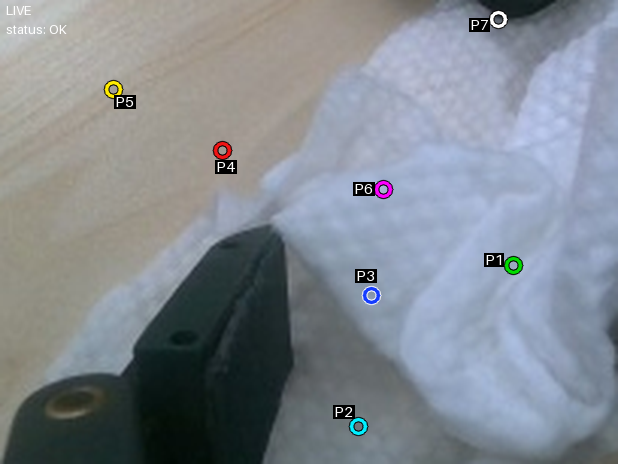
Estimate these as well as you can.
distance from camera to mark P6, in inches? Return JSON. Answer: {"value_in": 3.5}
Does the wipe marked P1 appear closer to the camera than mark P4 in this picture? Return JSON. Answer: {"value": true}
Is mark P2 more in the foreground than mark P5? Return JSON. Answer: {"value": true}
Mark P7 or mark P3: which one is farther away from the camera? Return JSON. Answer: {"value": "mark P7"}
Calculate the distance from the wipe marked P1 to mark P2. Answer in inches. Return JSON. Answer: {"value_in": 1.1}
